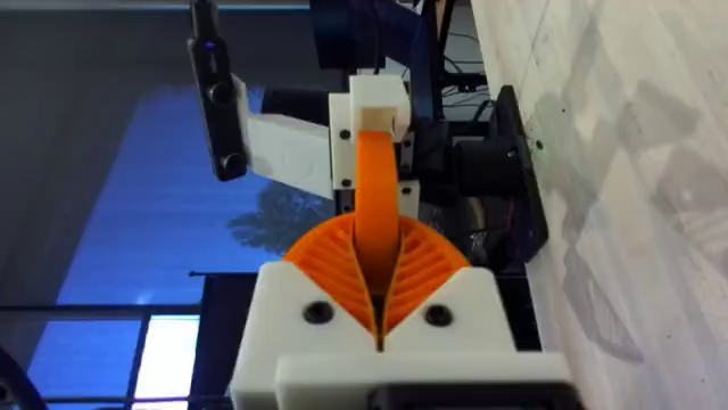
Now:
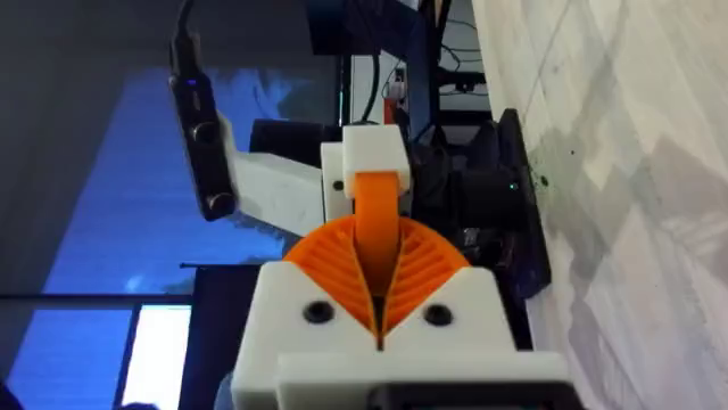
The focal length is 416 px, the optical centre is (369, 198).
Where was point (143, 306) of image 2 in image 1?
[153, 317]
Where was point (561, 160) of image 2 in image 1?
[553, 121]
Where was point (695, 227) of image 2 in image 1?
[671, 149]
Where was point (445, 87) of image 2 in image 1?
[447, 89]
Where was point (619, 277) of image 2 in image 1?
[608, 216]
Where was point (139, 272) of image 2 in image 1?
[150, 283]
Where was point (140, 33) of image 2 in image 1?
[153, 51]
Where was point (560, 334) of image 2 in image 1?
[556, 287]
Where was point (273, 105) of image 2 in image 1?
hidden
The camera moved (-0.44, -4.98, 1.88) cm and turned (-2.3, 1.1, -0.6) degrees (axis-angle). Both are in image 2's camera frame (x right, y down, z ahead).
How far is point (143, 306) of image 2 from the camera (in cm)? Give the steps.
Same point in image 1: (153, 317)
Lens distortion: small
Corrected for the turn = (153, 317) rotated by (2.3, -1.1, 0.6) degrees = (144, 298)
Disparity in y = 298 − 306 = -8 px, too small to triangulate
Depth by eye ≈ 251.3 cm
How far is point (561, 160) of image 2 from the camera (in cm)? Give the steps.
Same point in image 1: (553, 121)
Lens distortion: small
Corrected for the turn = (553, 121) rotated by (2.3, -1.1, 0.6) degrees = (546, 106)
Disparity in y = 106 − 160 = -54 px
Pixels from centre = 106 − 198 = -92 px
Depth = (focal length × move down − pixels from centre × move ahead) / disparity = (416 × (-4.98) − (-92) × 1.88) / (-54) = (-2071.68 − (-172.96)) / (-54) = -1898.72 / (-54) = 35.2 cm
